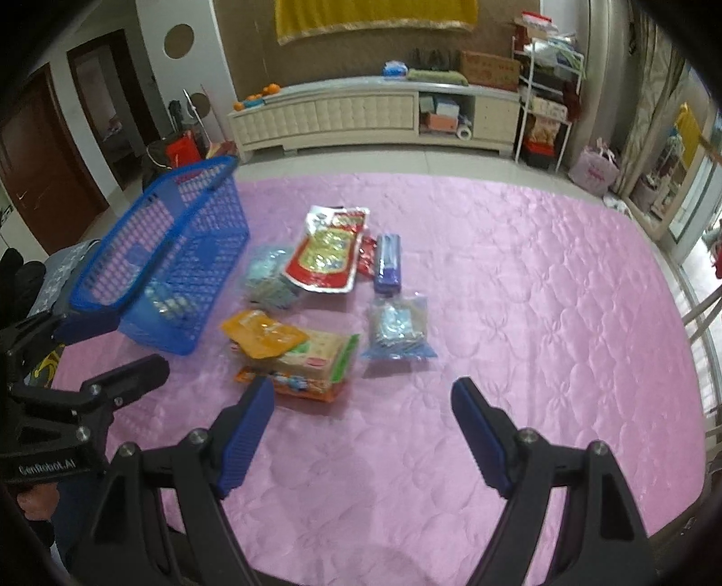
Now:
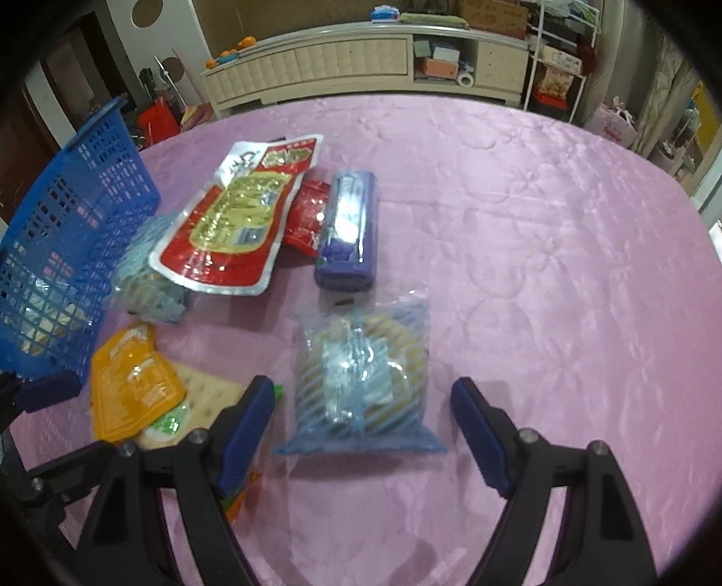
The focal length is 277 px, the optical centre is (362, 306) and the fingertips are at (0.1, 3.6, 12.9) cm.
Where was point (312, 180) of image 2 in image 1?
[365, 237]
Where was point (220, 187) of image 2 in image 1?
[309, 235]
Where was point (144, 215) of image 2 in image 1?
[241, 242]
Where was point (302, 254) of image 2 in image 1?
[364, 275]
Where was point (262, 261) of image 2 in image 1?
[346, 277]
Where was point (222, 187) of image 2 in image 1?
[310, 234]
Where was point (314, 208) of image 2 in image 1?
[367, 252]
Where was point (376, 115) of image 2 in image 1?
[396, 192]
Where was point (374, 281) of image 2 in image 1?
[401, 289]
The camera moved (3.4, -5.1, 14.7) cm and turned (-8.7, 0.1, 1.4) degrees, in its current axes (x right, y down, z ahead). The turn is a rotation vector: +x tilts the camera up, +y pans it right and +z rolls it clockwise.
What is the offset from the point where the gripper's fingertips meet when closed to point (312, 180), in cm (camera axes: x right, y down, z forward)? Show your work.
Same point in image 1: (365, 237)
Lens distortion: too large to triangulate
Depth ≈ 17.2 cm
Right of the camera ≈ -3.4 cm
Down from the camera ≈ -8.6 cm
From the fingertips = (right, down, depth) − fingertips = (-3.4, -8.6, 17.2) − (0.1, 3.6, 12.9) = (-3.5, -12.2, 4.3) cm
Between the fingers? no
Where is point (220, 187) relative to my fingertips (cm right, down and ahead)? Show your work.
Same point in image 1: (309, 235)
Lens distortion: too large to triangulate
Depth ≈ 16.8 cm
Right of the camera ≈ -10.3 cm
Down from the camera ≈ -8.6 cm
From the fingertips = (right, down, depth) − fingertips = (-10.3, -8.6, 16.8) − (0.1, 3.6, 12.9) = (-10.4, -12.2, 3.9) cm
Between the fingers? no
